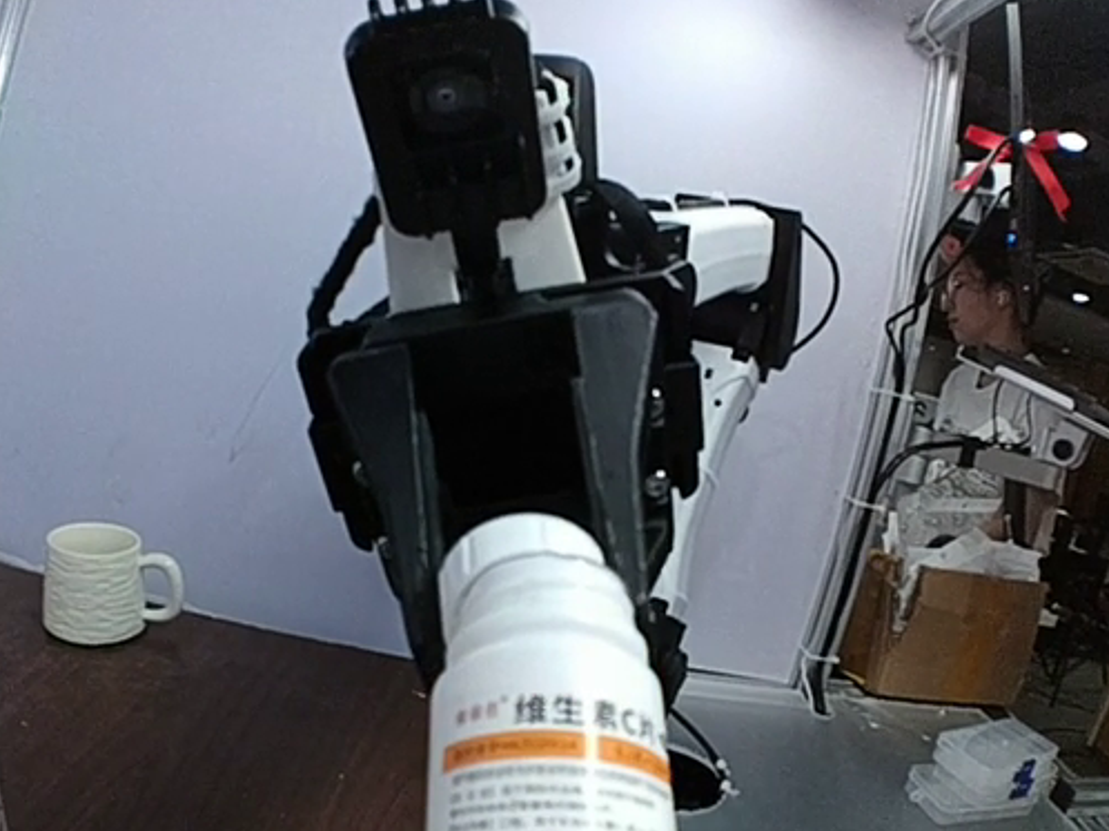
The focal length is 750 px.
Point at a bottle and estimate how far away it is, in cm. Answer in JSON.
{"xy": [551, 829], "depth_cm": 7.7}
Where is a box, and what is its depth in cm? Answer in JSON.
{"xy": [960, 651], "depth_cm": 75.2}
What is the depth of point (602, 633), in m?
0.097
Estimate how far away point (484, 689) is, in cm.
9.1
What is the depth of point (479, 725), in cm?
8.7
